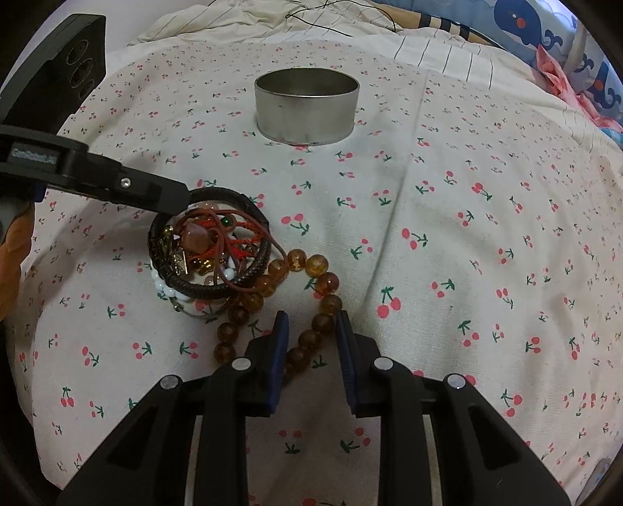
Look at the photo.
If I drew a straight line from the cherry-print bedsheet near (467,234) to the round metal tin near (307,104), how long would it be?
152 millimetres
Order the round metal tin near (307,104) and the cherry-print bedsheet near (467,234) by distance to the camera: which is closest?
the cherry-print bedsheet
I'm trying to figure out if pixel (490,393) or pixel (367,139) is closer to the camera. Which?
pixel (490,393)
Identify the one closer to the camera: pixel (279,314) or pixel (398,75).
pixel (279,314)
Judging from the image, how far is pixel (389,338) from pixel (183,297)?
111 millimetres
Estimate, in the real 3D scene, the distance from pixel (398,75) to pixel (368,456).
432 millimetres
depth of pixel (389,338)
105 millimetres
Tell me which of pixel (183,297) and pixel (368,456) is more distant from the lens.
pixel (183,297)
